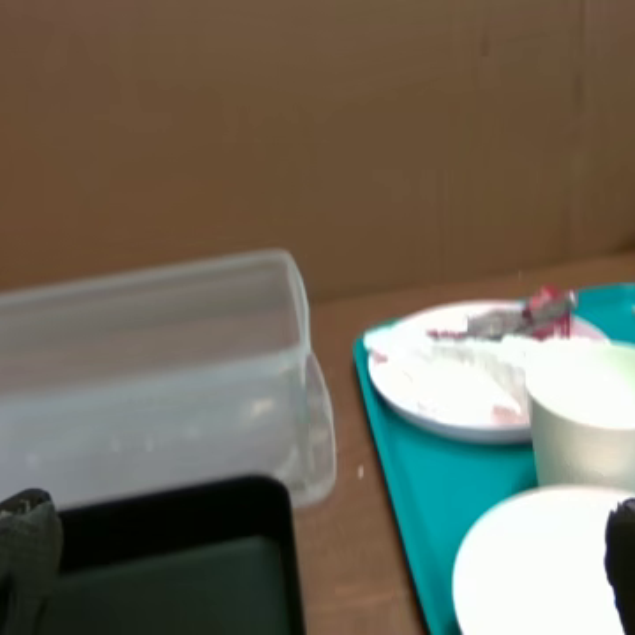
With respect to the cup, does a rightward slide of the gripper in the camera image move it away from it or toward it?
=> Toward it.
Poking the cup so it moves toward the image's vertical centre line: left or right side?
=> Right.
